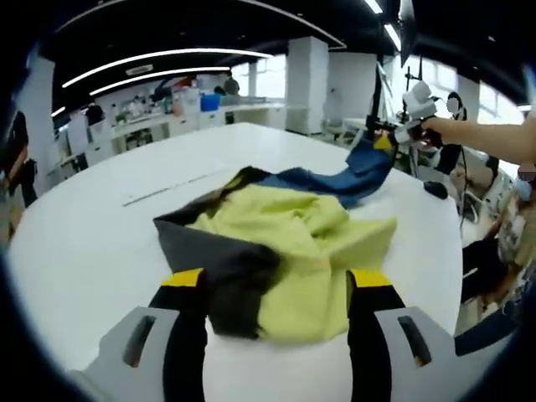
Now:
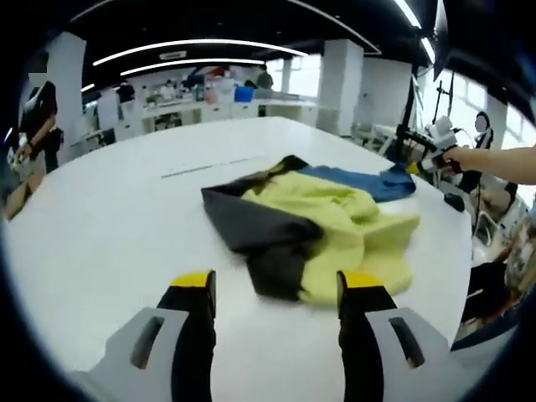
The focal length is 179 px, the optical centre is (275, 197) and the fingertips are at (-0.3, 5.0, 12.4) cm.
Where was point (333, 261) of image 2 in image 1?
[295, 291]
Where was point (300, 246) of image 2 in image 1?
[255, 278]
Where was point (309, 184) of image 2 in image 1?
[268, 198]
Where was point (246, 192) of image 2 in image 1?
[199, 217]
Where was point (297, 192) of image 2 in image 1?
[255, 207]
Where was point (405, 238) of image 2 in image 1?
[382, 247]
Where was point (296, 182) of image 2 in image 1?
[253, 196]
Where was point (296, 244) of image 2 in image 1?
[251, 276]
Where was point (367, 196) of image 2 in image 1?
[334, 201]
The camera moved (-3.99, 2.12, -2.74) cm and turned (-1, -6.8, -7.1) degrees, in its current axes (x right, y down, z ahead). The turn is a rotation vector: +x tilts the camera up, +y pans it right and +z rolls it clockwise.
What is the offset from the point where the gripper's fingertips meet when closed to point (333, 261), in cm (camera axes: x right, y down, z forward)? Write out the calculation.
In image 1: (295, 291)
Lens distortion: too large to triangulate
Depth: about 18.5 cm
Right of the camera: about 6.6 cm
Down from the camera: about 7.3 cm
Offset = (right, down, depth) - fingertips = (6.6, 7.3, 18.5) - (-0.3, 5.0, 12.4) = (6.9, 2.3, 6.1) cm
Between the fingers? no
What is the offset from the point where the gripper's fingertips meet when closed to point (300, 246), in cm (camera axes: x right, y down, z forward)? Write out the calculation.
In image 1: (255, 278)
Lens distortion: too large to triangulate
Depth: about 19.7 cm
Right of the camera: about 2.8 cm
Down from the camera: about 5.6 cm
Offset = (right, down, depth) - fingertips = (2.8, 5.6, 19.7) - (-0.3, 5.0, 12.4) = (3.1, 0.6, 7.3) cm
Between the fingers? no
